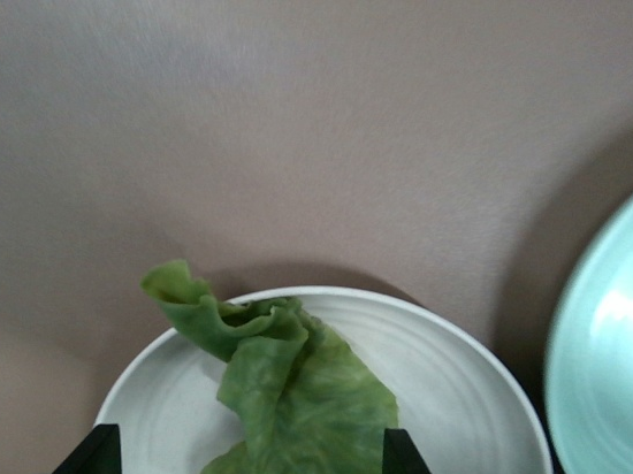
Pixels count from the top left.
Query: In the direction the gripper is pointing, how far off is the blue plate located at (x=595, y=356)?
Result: 2.3 cm
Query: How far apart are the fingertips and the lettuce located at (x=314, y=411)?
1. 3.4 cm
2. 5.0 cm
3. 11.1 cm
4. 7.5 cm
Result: 1
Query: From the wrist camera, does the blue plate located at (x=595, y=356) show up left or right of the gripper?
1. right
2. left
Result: 1
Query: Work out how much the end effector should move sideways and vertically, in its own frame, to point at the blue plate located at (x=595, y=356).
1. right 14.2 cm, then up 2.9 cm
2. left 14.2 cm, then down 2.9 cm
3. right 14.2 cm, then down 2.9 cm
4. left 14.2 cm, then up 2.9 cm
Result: 1
